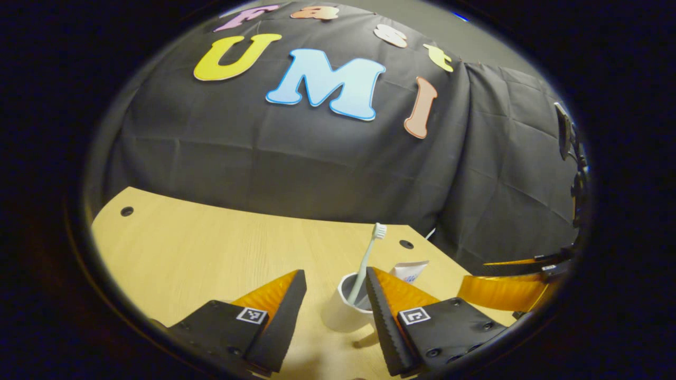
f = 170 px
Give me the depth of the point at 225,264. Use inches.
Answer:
10.1 inches
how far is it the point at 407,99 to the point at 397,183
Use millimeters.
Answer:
456 millimeters
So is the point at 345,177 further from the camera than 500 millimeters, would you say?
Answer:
yep
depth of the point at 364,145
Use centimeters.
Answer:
64.1 centimeters
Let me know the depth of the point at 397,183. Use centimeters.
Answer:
73.9 centimeters
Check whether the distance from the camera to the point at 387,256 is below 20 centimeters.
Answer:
nope
